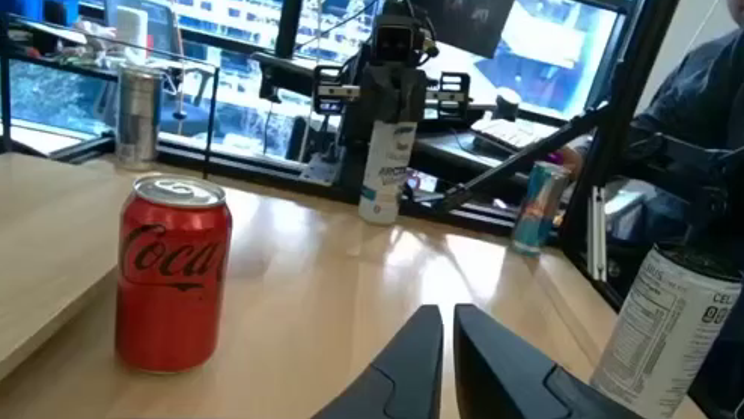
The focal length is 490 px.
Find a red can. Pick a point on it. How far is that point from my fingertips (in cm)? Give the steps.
Where the fingertips would meet: pixel (444, 323), depth ≈ 11.0 cm
Red can: pixel (175, 220), depth ≈ 28.1 cm
Ahead = object depth − fingertip depth = 28.1 − 11.0 = 17.1 cm
Right of the fingertips ≈ -13.9 cm
Down from the fingertips ≈ -2.9 cm
Total distance = √(ahead² + right² + down²) = √(17.1² + (-13.9)² + (-2.9)²) = 22.2 cm
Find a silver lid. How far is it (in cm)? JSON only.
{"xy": [175, 190], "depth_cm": 29.7}
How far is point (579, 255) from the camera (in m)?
0.768
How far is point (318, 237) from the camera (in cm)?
60.1
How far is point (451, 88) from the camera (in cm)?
58.7
